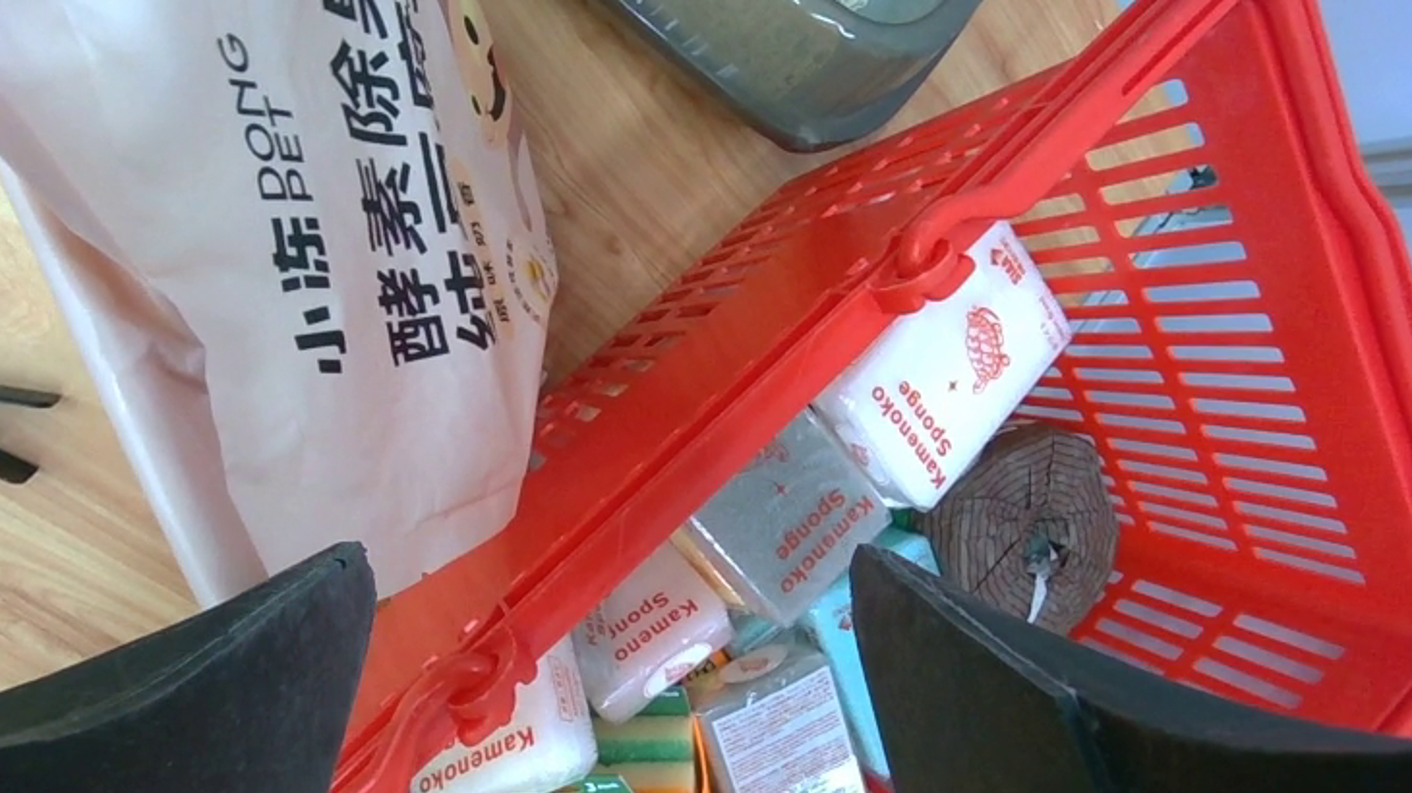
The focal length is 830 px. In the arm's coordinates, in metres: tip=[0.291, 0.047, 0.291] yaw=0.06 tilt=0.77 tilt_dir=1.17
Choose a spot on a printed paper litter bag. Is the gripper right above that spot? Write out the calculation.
Printed paper litter bag: pixel (264, 155)
Where the gripper would land: (477, 472)
Gap right in the picture ≈ -0.046 m
Gap up in the picture ≈ 0.077 m
Picture right, in the arm's axes = (cos(yaw), sin(yaw)) = (cos(0.06), sin(0.06)) = (0.998, 0.060)
Picture up, in the arm's axes = (-sin(yaw), cos(yaw)) = (-0.060, 0.998)
Move = gap right · picture right + gap up · picture up = -0.046 · (0.998, 0.060) + 0.077 · (-0.060, 0.998) = (-0.051, 0.074) m
Goal = tip + move = (0.291, 0.047) + (-0.051, 0.074) = (0.240, 0.121) m
Length of the move = √((-0.051)² + 0.074²) = 0.090 m
Lined up (within 0.02 m)? 0.090 ≥ 0.02, so no
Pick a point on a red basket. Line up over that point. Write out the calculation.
Red basket: pixel (1242, 378)
Where the gripper would land: (477, 472)
Gap right in the picture ≈ 0.312 m
Gap up in the picture ≈ 0.010 m
Picture right, in the arm's axes = (cos(yaw), sin(yaw)) = (cos(0.06), sin(0.06)) = (0.998, 0.060)
Picture up, in the arm's axes = (-sin(yaw), cos(yaw)) = (-0.060, 0.998)
Move = gap right · picture right + gap up · picture up = 0.312 · (0.998, 0.060) + 0.010 · (-0.060, 0.998) = (0.311, 0.029) m
Goal = tip + move = (0.291, 0.047) + (0.311, 0.029) = (0.602, 0.076) m
Length of the move = √(0.311² + 0.029²) = 0.312 m
Already lined up (within 0.02 m)? 0.312 ≥ 0.02, so no
